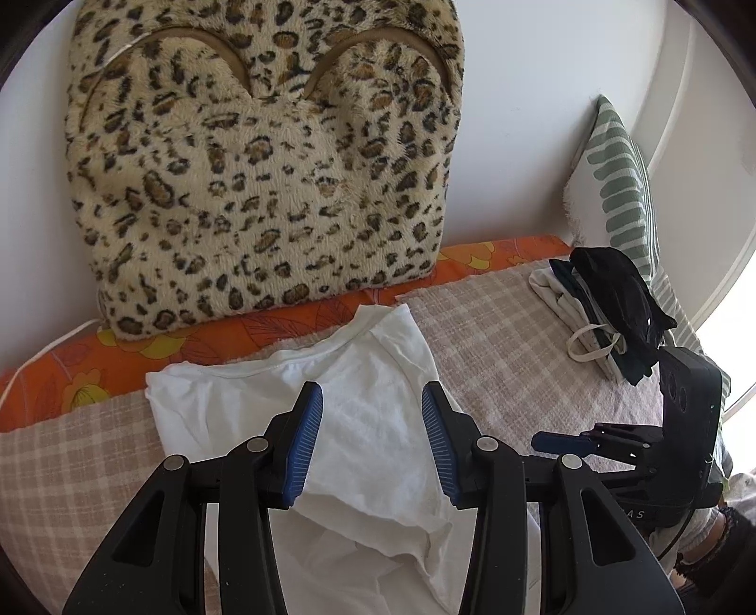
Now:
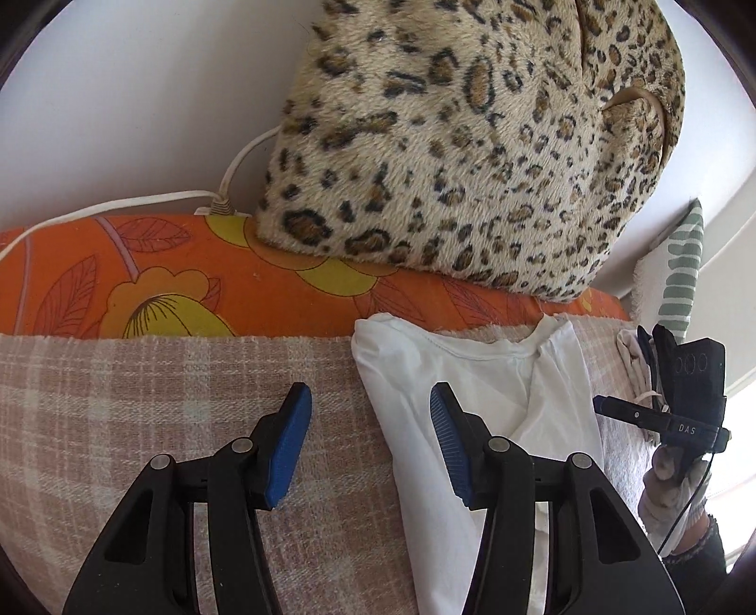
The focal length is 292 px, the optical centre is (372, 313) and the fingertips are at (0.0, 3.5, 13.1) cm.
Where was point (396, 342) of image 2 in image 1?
[162, 382]
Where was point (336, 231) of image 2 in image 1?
[143, 321]
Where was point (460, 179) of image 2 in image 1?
[192, 251]
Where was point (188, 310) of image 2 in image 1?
[93, 390]
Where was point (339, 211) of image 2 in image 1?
[137, 310]
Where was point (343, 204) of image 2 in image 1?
[137, 306]
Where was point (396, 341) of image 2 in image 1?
[163, 382]
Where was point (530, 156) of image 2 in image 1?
[235, 198]
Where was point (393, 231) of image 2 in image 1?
[171, 307]
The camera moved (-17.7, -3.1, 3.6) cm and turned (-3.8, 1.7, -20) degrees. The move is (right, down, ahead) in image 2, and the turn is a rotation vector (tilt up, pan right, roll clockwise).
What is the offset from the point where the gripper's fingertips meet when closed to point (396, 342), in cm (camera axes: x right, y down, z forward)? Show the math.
Match in image 1: (162, 382)
Lens distortion: too large to triangulate
Depth by eye ~ 13.0 cm
Right of the camera = (x - centre x) * depth / focal length = (396 - 372) * 13.0 / 292 = 1.1 cm
Down from the camera = (y - centre y) * depth / focal length = (342 - 313) * 13.0 / 292 = 1.3 cm
From the fingertips = (right, down, depth) - fingertips = (1.1, 1.3, 13.0) - (0.0, 3.5, 13.1) = (1.1, -2.2, -0.1) cm
Would the fingertips close on that exact spot? no
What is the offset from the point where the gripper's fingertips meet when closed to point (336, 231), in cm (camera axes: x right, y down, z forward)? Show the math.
Match in image 1: (143, 321)
Lens distortion: too large to triangulate
Depth by eye ~ 15.5 cm
Right of the camera ~ -2.0 cm
Down from the camera ~ -4.5 cm
From the fingertips = (right, down, depth) - fingertips = (-2.0, -4.5, 15.5) - (0.0, 3.5, 13.1) = (-2.0, -8.0, 2.4) cm
Would the fingertips close on that exact spot? no
